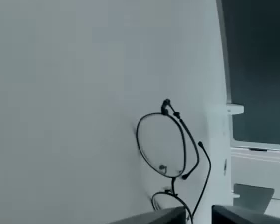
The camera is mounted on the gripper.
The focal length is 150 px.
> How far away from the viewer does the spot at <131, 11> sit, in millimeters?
The camera is 116 millimeters from the spot at <131, 11>.
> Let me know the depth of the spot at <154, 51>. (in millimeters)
About 141 millimeters from the camera.
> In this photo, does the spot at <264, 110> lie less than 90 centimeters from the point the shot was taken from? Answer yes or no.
Yes
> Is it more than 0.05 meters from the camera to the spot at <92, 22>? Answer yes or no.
Yes
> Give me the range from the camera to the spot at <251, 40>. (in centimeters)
I'd estimate 30.6 centimeters.
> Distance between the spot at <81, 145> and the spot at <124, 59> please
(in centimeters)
I'd say 6.6 centimeters.
